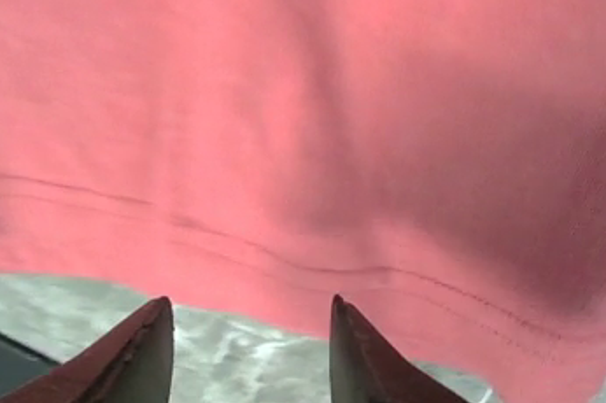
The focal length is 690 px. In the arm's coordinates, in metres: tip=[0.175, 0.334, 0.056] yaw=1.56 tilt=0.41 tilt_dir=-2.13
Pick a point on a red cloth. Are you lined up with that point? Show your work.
Red cloth: at (408, 63)
Going straight down, the gripper lands at: (316, 199)
Gap right in the picture ≈ 0.020 m
Gap up in the picture ≈ 0.041 m
Picture right, in the arm's axes = (cos(yaw), sin(yaw)) = (cos(1.56), sin(1.56)) = (0.011, 1.000)
Picture up, in the arm's axes = (-sin(yaw), cos(yaw)) = (-1.000, 0.011)
Move = gap right × picture right + gap up × picture up = 0.020 × (0.011, 1.000) + 0.041 × (-1.000, 0.011) = (-0.041, 0.020) m
New position = tip + move = (0.175, 0.334) + (-0.041, 0.020) = (0.134, 0.354) m
Length of the move = √((-0.041)² + 0.020²) = 0.046 m
Lined up (within 0.02 m)? 0.046 ≥ 0.02, so no
